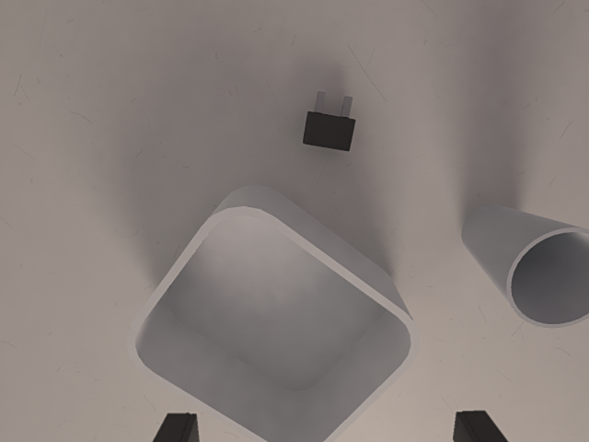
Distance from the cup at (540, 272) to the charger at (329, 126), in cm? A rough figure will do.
about 20 centimetres
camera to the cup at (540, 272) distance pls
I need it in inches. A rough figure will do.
about 12 inches
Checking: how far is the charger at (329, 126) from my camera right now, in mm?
about 294 millimetres
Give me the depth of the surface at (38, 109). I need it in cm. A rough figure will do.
about 32 centimetres
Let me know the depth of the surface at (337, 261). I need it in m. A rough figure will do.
about 0.27 metres
